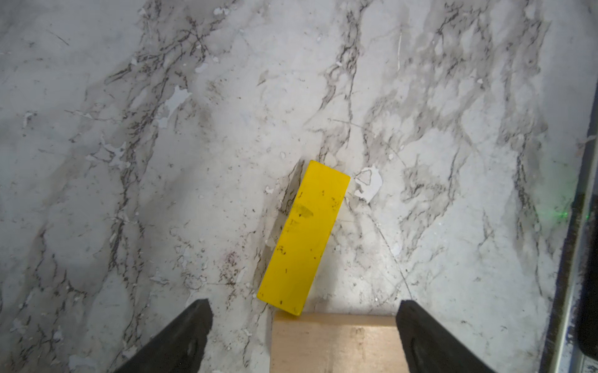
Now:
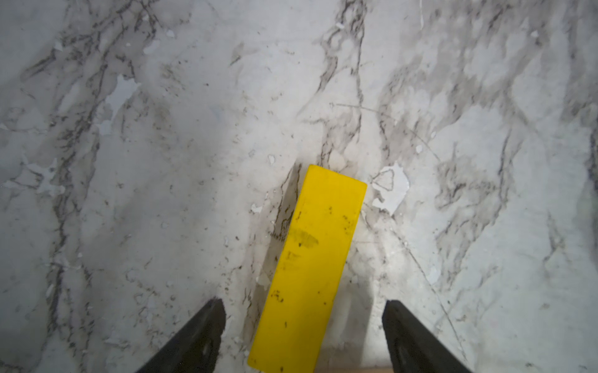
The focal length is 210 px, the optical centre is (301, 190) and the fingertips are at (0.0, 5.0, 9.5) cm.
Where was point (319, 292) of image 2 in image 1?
[311, 250]
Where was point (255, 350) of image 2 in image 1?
[263, 287]
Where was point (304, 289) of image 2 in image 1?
[300, 246]
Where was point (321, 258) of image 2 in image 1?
[314, 225]
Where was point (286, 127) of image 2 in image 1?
[295, 133]
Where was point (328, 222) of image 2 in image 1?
[321, 200]
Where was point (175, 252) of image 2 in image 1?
[207, 217]
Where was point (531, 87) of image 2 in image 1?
[475, 118]
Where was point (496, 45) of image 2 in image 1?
[451, 86]
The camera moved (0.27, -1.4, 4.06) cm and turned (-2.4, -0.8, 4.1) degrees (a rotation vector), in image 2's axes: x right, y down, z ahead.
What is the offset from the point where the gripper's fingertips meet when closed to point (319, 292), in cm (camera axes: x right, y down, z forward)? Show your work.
Match in image 1: (311, 250)
Lens distortion: small
Without the rotation = (311, 250) rotated by (2.4, 0.8, -4.1) degrees = (318, 240)
Shift in y = 240 - 292 = -52 px
Pixels from centre = 240 - 190 = 50 px
Depth = (focal length * move down - pixels from centre * move ahead) / shift = (210 * (-1.4) - 50 * 4.06) / (-52) = (-294 - 203) / (-52) = -497 / (-52) = 9.6 cm
Right of the camera: about 0.8 cm
Down from the camera: about 4.4 cm
Offset = (right, down, depth) - fingertips = (0.8, 4.4, 9.6) - (0.0, 5.0, 9.5) = (0.8, -0.6, 0.1) cm
Would the fingertips close on that exact spot? yes
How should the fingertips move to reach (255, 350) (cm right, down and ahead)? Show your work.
Match in image 1: (263, 287)
Lens distortion: small
Without the rotation = (263, 287) rotated by (2.4, 0.8, -4.1) degrees = (273, 279)
Shift in y = 279 - 350 = -71 px
Pixels from centre = 279 - 190 = 89 px
Depth = (focal length * move down - pixels from centre * move ahead) / shift = (210 * (-1.4) - 89 * 4.06) / (-71) = (-294 - 361.34) / (-71) = -655.34 / (-71) = 9.2 cm
Right of the camera: about -2.0 cm
Down from the camera: about 6.6 cm
Offset = (right, down, depth) - fingertips = (-2.0, 6.6, 9.2) - (0.0, 5.0, 9.5) = (-2.0, 1.6, -0.3) cm
Would the fingertips close on that exact spot? maybe
